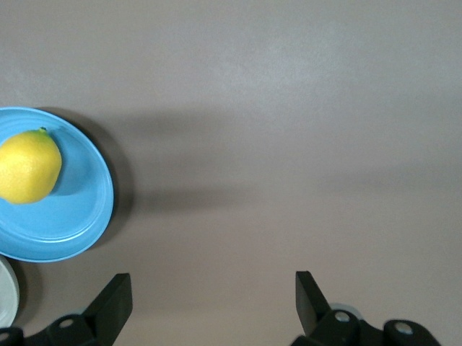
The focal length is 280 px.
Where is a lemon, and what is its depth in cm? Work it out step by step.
Position in the image: (27, 166)
Endpoints: (31, 130), (31, 202)
Span in the image = 202 - 130 = 72 px
Actual span ≈ 8.1 cm
Distance = focal length * actual span / span in the image = 280 * 8.1 / 72 = 31.5 cm
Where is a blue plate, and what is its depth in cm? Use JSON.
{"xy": [86, 216], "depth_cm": 36.7}
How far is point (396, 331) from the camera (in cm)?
9.4
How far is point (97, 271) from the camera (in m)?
0.397
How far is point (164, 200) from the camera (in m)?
0.373
